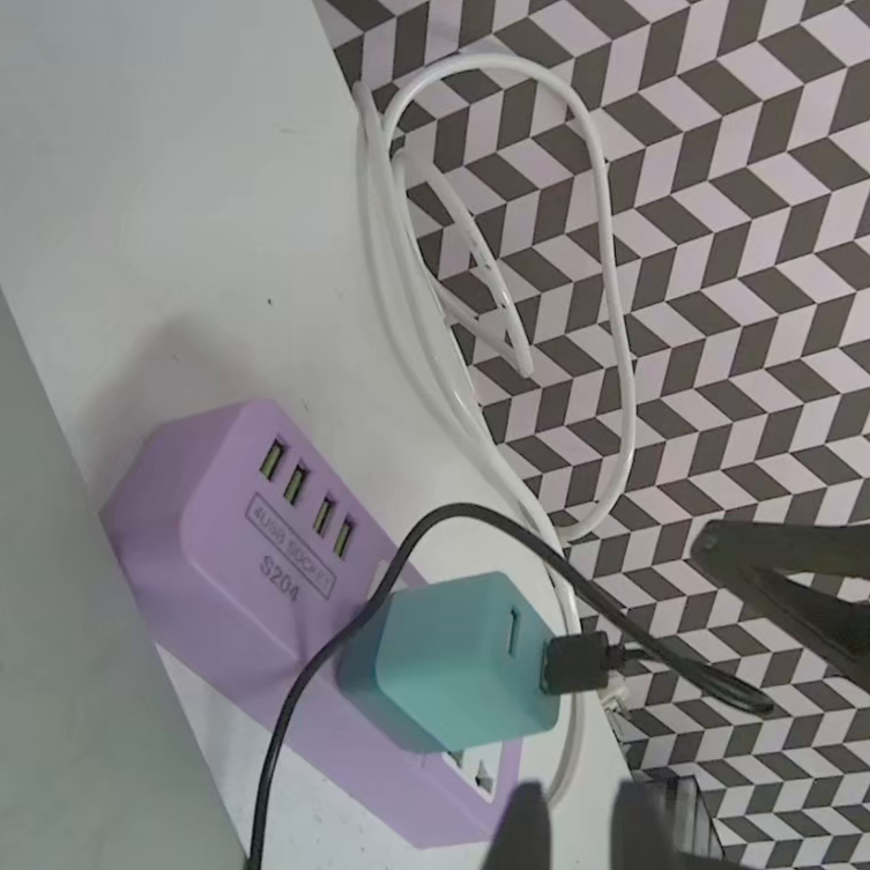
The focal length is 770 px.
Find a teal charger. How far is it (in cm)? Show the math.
Location: (444, 664)
Edges: (342, 690), (544, 645)
Span in the image = √((544 - 342)² + (690 - 645)²) = 207 px
Physical span ≈ 5.4 cm
Depth = focal length × physical span / span in the image = 770 × 5.4 / 207 = 20.1 cm
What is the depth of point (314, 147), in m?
0.343
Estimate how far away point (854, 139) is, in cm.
38.9
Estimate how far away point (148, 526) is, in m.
0.183
